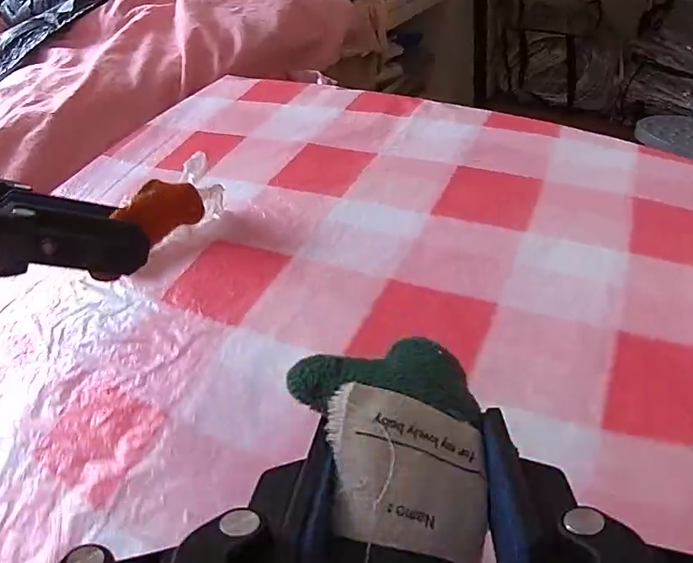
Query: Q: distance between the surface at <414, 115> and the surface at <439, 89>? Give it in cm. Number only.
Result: 82.7
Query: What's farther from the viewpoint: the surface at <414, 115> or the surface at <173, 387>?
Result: surface at <414, 115>
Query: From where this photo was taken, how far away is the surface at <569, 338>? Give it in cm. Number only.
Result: 20.6
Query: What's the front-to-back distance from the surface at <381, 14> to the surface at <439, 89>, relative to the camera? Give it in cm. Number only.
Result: 38.7
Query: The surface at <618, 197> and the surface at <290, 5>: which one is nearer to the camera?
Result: surface at <618, 197>
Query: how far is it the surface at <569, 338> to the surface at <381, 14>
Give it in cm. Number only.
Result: 68.6
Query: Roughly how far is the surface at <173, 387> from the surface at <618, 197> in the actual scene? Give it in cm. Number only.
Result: 25.8
